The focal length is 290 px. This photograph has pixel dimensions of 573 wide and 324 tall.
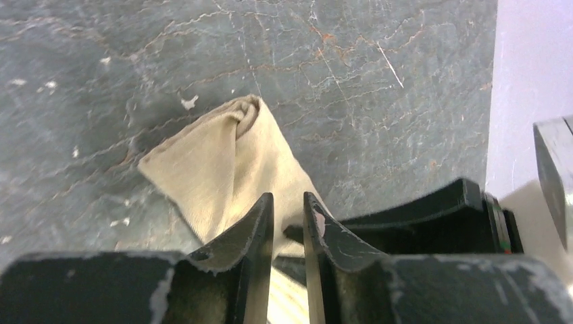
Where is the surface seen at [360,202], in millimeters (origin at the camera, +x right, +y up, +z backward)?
(72, -41, -302)

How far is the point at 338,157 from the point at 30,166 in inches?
8.45

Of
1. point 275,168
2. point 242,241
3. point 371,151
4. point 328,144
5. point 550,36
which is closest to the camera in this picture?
point 242,241

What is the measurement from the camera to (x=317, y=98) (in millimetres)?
247

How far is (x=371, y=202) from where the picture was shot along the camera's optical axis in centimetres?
31.6

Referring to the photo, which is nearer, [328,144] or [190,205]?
[190,205]

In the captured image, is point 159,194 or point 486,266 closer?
point 486,266

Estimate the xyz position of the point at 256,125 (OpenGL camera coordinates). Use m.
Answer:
(-0.020, 0.022, -0.171)

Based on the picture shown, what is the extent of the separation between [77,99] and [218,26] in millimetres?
91

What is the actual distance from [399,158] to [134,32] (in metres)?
0.29

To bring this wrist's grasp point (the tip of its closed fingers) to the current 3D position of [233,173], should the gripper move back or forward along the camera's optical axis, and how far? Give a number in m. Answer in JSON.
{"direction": "forward", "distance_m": 0.025}

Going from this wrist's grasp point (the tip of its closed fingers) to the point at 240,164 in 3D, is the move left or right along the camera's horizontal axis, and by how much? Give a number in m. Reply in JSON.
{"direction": "left", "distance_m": 0.029}

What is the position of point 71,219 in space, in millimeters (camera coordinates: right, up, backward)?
(-108, -28, -142)

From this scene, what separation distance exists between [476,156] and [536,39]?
0.24m

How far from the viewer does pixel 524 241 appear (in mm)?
137

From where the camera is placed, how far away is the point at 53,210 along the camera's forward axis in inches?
5.40

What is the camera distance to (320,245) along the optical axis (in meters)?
0.08

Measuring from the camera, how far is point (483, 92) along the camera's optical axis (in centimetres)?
52.8

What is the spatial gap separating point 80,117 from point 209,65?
77 millimetres

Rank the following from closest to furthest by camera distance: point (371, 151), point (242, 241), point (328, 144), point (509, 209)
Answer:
point (242, 241) < point (509, 209) < point (328, 144) < point (371, 151)

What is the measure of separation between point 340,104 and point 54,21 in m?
0.20

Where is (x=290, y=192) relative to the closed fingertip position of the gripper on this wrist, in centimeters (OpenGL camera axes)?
(0.2, -0.3, -5.8)

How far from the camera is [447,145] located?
440 mm

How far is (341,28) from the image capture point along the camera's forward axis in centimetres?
25.9

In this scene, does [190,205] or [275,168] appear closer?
[190,205]

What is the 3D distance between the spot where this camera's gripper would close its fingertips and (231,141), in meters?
0.05

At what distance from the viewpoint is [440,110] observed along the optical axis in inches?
16.27
